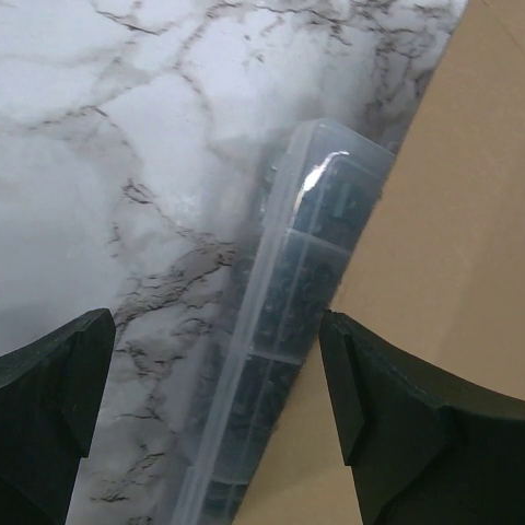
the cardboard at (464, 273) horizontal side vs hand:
right
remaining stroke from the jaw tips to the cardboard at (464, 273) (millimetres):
44
